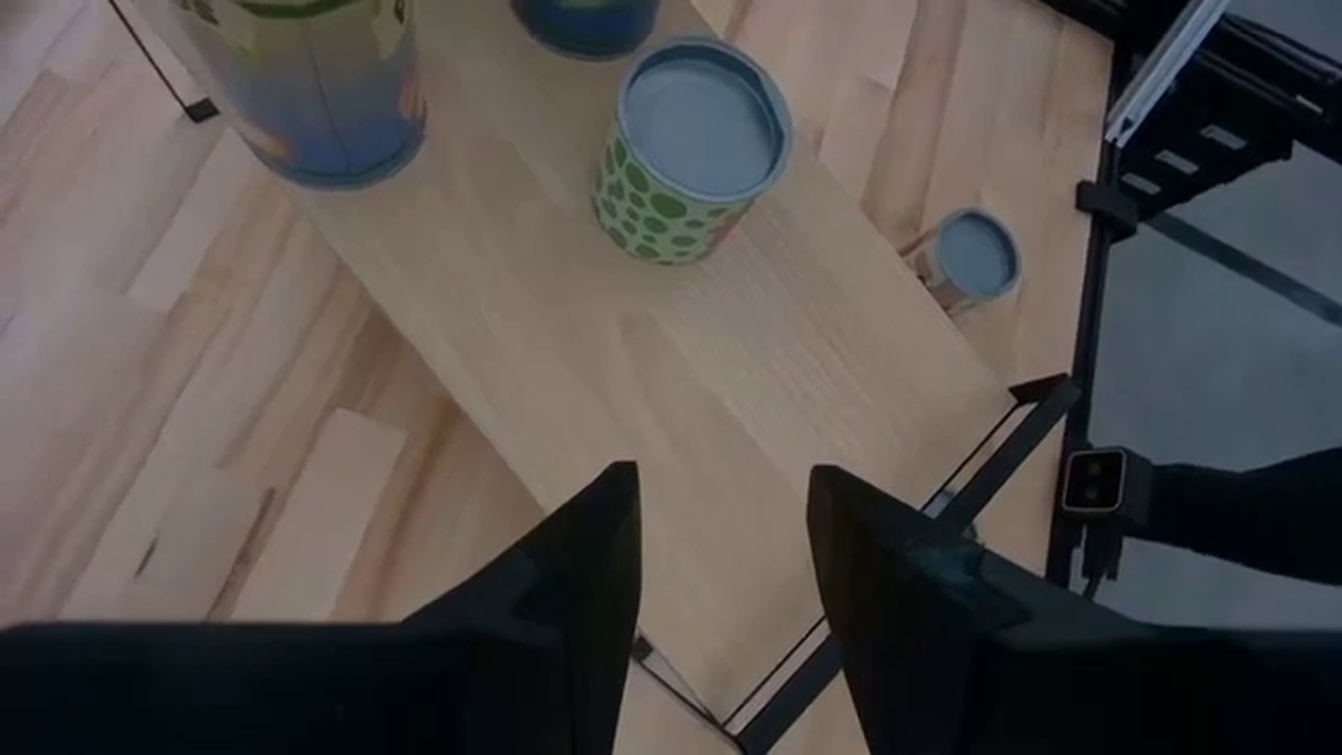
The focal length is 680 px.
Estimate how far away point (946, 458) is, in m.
0.298
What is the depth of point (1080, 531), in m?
0.464
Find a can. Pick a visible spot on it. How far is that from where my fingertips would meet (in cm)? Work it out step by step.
Where the fingertips would meet: pixel (738, 502), depth ~ 11.0 cm
Can: pixel (701, 133), depth ~ 23.9 cm
Forward = object depth - fingertip depth = 23.9 - 11.0 = 12.9 cm
Right of the fingertips ~ -0.1 cm
Down from the fingertips ~ -10.8 cm
Straight-line distance = sqrt(forward**2 + right**2 + down**2) = sqrt(12.9**2 + (-0.1)**2 + (-10.8)**2) = 16.8 cm
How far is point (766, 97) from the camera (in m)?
0.246
